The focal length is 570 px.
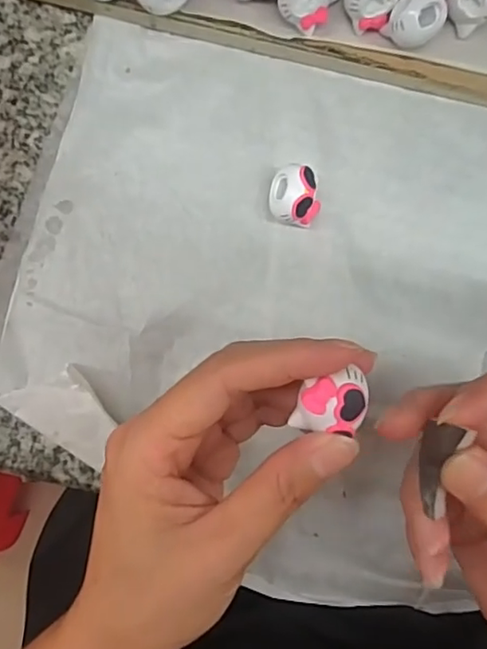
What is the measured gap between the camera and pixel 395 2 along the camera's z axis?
0.24m

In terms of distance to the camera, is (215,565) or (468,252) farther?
(468,252)

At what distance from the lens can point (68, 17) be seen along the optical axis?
272mm

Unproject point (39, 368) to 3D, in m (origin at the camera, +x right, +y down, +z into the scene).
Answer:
(-0.087, 0.019, 0.247)

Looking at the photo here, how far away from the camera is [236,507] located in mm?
172

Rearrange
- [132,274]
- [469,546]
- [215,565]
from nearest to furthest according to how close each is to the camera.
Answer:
1. [215,565]
2. [469,546]
3. [132,274]

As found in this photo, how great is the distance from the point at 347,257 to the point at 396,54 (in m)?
0.09

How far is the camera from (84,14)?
0.27 metres

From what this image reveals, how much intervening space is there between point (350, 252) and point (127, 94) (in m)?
0.13

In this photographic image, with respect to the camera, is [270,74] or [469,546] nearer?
[469,546]

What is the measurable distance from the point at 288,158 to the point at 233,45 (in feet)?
0.19

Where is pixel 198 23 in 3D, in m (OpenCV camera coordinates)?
(-0.021, -0.137, 0.256)

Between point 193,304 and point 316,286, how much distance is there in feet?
0.18

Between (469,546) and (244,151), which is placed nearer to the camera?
(469,546)

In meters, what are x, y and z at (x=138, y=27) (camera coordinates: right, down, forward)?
(-0.050, -0.140, 0.267)

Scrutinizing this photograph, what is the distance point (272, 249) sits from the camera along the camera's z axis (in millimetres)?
258

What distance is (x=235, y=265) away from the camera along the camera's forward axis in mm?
255

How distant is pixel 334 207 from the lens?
0.852 ft

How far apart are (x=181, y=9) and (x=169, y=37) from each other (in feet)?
0.06

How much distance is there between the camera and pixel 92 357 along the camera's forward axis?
0.25 metres

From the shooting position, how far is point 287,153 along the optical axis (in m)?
0.26

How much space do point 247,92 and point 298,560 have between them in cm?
21.2

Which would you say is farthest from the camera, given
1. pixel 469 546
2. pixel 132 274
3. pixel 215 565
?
pixel 132 274
